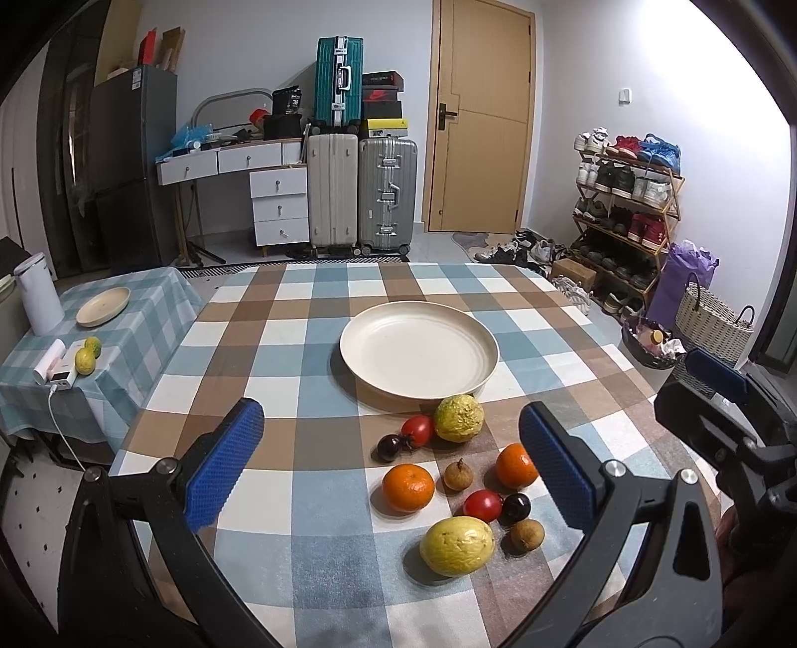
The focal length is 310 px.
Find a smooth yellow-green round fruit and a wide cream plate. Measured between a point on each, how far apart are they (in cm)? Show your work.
Smooth yellow-green round fruit: at (458, 545), depth: about 15.3 cm
Wide cream plate: at (411, 349), depth: about 40.2 cm
Difference across the image: about 10.3 cm
Depth difference = 40.2 - 15.3 = 24.9 cm
Distance = sqrt(difference across the image^2 + depth difference^2) = sqrt(10.3^2 + 24.9^2) = 26.9 cm
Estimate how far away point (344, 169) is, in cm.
165.3
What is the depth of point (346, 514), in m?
0.210
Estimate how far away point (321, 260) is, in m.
1.840
